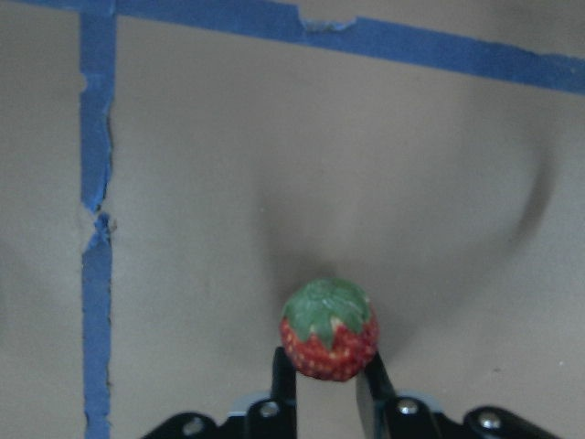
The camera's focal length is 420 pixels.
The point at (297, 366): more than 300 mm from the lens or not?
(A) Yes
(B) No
B
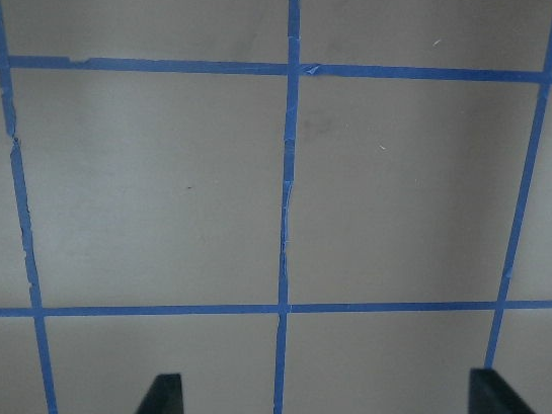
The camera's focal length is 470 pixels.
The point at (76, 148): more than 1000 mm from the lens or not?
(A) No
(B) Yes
A
